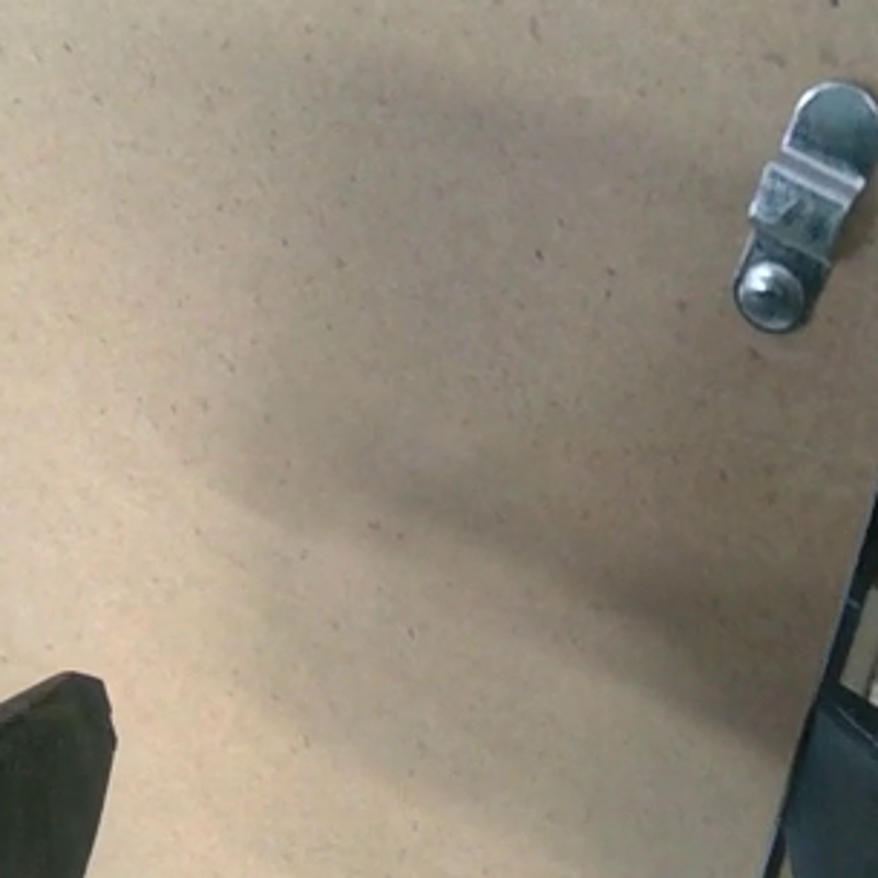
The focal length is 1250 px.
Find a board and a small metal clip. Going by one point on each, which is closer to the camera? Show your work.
Board: pixel (128, 205), depth ≈ 18.9 cm
Small metal clip: pixel (816, 177), depth ≈ 13.9 cm
Comparison: 13.9 < 18.9
Answer: small metal clip
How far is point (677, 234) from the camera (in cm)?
15.0
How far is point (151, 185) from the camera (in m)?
0.185
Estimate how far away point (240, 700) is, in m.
0.244
